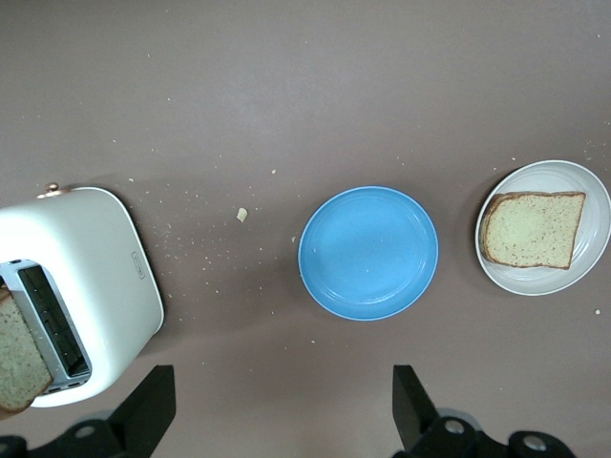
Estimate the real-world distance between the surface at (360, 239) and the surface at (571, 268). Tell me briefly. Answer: About 31.9 centimetres, straight-line.
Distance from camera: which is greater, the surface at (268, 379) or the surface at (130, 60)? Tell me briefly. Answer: The surface at (268, 379) lies farther out.
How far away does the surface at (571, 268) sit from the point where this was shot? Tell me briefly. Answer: 54.5 centimetres or so.
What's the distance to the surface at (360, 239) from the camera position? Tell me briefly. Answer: Its depth is about 53.4 centimetres.
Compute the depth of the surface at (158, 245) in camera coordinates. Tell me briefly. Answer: It's about 53.0 centimetres away.
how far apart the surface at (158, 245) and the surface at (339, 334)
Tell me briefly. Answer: My estimate is 30.1 centimetres.
